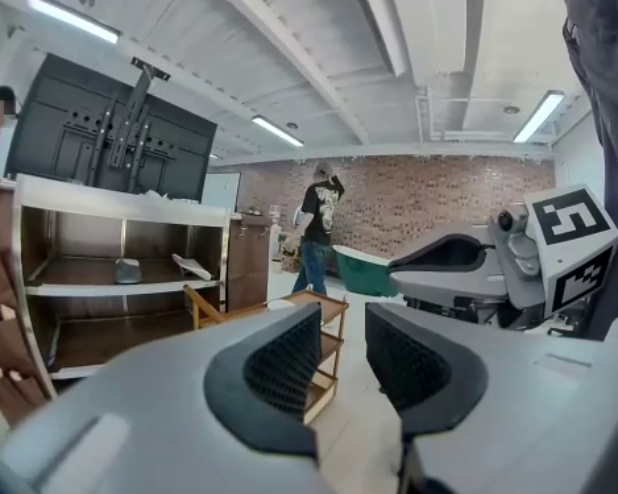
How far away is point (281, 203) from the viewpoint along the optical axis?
193.27 inches

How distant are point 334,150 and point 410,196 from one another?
2.050m

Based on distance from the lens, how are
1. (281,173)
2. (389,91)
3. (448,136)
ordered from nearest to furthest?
(389,91) < (448,136) < (281,173)

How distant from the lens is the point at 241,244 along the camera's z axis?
934 mm

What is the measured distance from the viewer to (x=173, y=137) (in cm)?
105.4

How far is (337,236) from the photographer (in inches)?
161.25

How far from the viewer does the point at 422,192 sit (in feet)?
10.262

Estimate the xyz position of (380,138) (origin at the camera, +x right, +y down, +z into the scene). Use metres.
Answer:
(1.426, -2.220, 3.509)

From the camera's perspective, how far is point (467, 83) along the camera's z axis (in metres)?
1.414

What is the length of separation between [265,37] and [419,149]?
315.5 centimetres

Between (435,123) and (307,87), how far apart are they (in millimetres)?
2169

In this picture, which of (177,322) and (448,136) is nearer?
(177,322)

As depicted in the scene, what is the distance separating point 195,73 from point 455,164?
15.150 feet

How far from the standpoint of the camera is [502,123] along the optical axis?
6.010ft

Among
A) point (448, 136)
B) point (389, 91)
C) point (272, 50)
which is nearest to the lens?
point (272, 50)

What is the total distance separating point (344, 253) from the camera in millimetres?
3428

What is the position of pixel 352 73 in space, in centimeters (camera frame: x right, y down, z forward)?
(46.5, -216.7, 186.3)

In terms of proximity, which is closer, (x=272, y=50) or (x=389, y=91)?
(x=272, y=50)

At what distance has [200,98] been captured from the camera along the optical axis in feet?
9.207

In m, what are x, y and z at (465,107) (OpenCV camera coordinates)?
(2.200, -1.954, 1.829)

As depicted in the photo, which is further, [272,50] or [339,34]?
[272,50]

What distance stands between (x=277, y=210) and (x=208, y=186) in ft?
6.115

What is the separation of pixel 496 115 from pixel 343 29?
8.491ft
